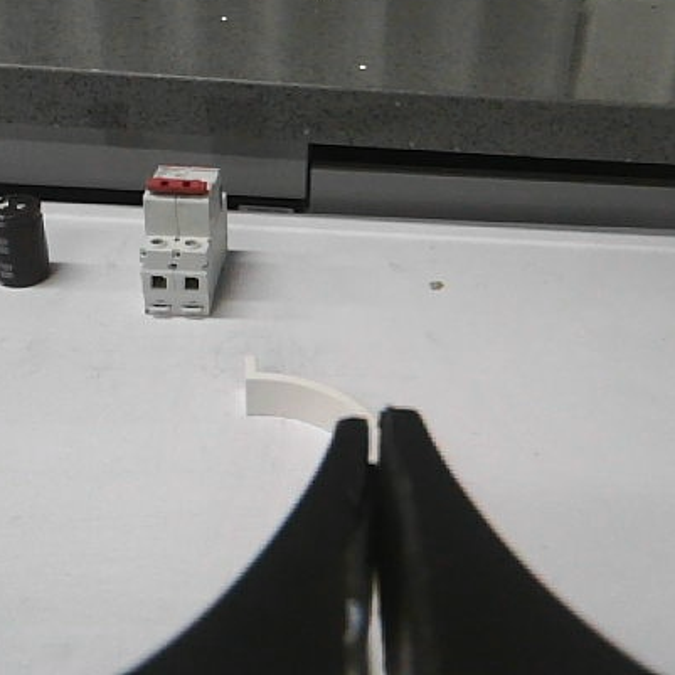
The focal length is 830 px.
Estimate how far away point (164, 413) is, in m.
0.395
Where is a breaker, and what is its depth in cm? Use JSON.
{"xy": [186, 216], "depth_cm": 45.1}
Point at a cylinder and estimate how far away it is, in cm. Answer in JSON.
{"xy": [14, 224], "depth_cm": 46.3}
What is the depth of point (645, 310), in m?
0.507
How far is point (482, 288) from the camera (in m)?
0.516
